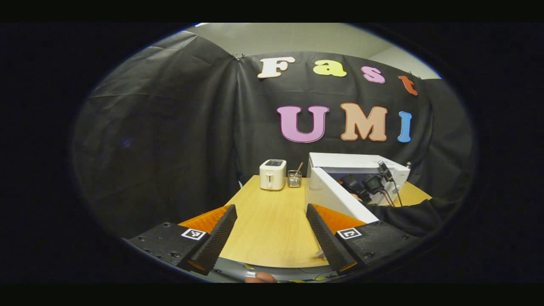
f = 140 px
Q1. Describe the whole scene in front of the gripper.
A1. A wide-angle view shows two dark gripper jaws with orange parts and square markers reaching over a wooden table. A white toaster, a clear cup and a white boxy object stand on the table. Behind them hangs a black curtain decorated with large colorful letters.

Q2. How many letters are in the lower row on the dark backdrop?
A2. Three letters

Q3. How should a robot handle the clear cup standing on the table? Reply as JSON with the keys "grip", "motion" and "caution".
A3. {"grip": "gentle, around the sides", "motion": "lift slowly and keep upright", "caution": "it may break, and the item standing in it could fall out"}

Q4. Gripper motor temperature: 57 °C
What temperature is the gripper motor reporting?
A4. The gripper motor is reporting 57 °C.

Q5. What's the camera depth reading for the small cup at column 294, row 179?
A5. It's 768 millimeters away.

